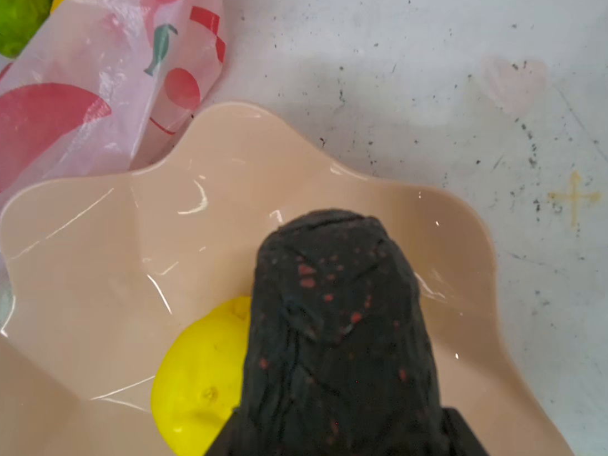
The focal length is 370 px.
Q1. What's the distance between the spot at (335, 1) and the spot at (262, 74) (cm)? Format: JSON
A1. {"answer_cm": 5.7}

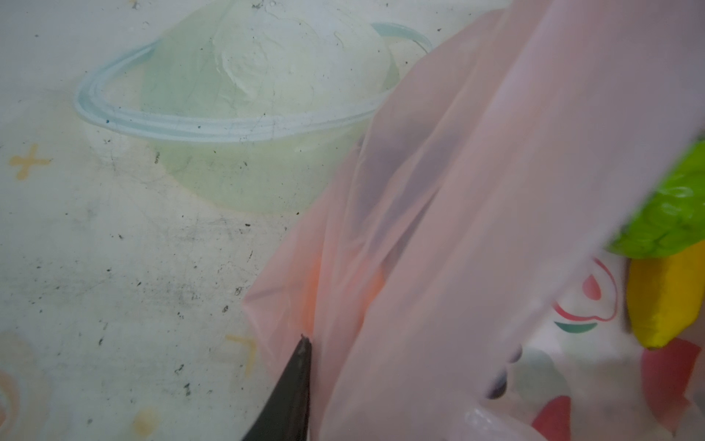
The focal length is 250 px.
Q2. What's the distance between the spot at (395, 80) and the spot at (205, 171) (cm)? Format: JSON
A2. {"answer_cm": 16.1}

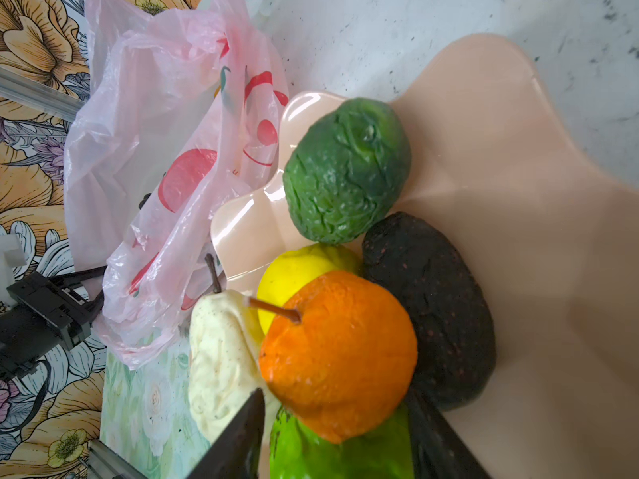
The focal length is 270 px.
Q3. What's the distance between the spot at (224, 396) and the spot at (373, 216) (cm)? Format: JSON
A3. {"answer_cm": 11.0}

